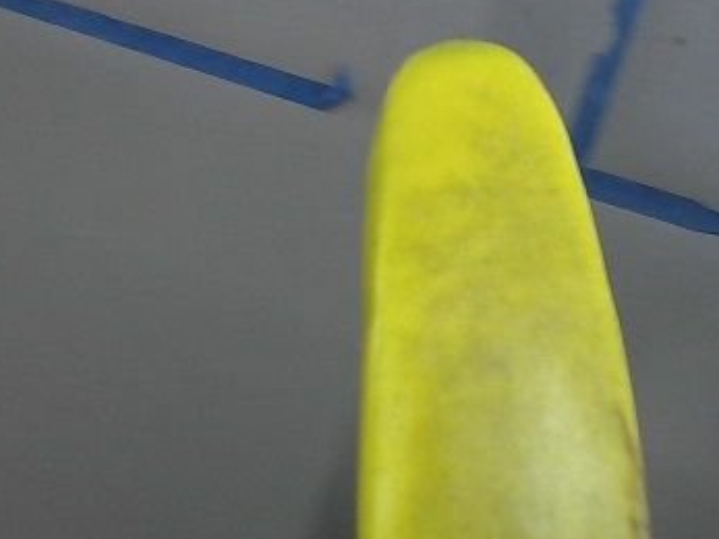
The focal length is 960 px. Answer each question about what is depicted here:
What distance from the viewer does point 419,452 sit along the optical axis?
0.12 m

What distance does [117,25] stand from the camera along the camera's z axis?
15.41 inches

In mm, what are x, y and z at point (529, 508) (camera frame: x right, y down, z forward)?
(21, 29, 115)

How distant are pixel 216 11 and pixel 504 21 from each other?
0.12 metres

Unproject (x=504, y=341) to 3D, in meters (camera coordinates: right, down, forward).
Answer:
(0.019, 0.009, 0.124)

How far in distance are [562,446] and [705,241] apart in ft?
0.71

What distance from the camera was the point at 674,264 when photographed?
31.5 cm

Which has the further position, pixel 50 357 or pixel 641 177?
pixel 50 357

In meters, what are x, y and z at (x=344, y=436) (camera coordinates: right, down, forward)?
(-0.005, 0.059, 0.338)

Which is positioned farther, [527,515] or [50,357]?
[50,357]

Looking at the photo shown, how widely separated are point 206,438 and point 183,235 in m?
0.08

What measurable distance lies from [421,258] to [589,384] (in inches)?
1.11

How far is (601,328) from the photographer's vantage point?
0.13 m

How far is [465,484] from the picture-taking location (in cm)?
11.8

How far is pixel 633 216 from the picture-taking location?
0.32 metres

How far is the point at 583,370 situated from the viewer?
0.409ft

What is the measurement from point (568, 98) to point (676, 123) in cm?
3.8

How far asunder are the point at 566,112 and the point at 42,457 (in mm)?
232

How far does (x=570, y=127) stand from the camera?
33.3 centimetres

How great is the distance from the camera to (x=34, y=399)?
1.227 feet

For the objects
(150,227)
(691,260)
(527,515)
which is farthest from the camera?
(150,227)

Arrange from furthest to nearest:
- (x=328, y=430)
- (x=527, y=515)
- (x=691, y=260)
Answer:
1. (x=328, y=430)
2. (x=691, y=260)
3. (x=527, y=515)

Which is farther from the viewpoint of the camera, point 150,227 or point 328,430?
point 150,227
